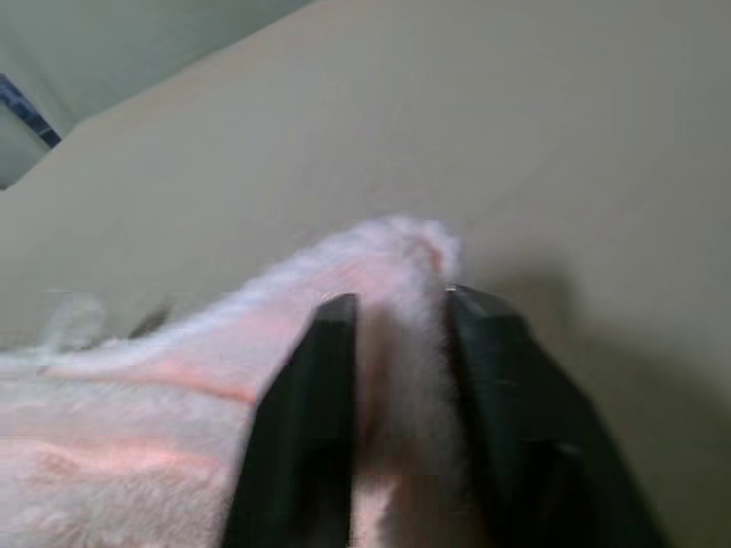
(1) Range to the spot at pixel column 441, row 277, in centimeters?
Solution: 10.4 cm
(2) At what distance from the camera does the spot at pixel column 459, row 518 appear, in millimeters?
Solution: 69 mm
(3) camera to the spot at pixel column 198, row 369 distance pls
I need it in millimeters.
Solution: 132 mm
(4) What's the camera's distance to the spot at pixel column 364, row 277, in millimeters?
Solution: 106 mm
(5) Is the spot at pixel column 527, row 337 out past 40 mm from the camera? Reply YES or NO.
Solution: YES
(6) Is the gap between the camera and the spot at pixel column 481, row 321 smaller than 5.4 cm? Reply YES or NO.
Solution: NO
